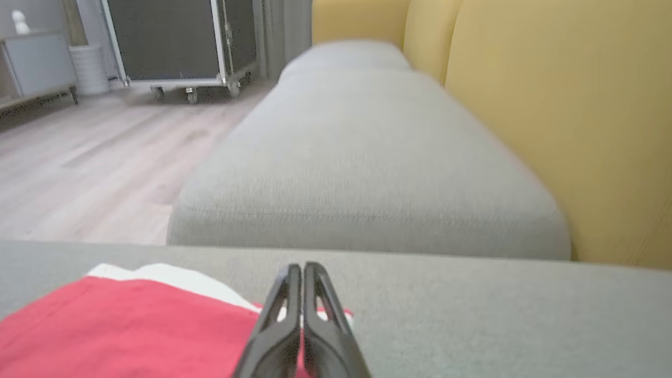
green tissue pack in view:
no
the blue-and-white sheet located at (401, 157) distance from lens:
not found
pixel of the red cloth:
(105, 371)
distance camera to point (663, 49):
0.428m
